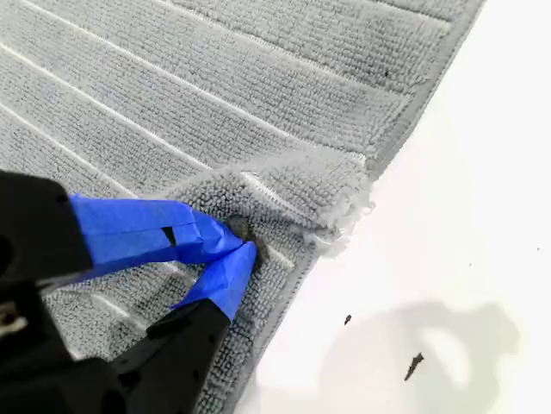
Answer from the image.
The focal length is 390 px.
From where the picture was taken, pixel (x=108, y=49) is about 177mm away.
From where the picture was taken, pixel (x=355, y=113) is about 139mm away.
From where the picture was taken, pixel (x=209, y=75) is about 159mm away.
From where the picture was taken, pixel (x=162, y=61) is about 167mm away.
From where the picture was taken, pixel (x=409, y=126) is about 132mm away.
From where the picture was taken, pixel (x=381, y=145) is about 132mm away.
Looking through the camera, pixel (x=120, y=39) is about 176mm away.
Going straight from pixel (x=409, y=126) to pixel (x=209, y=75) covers 82mm.
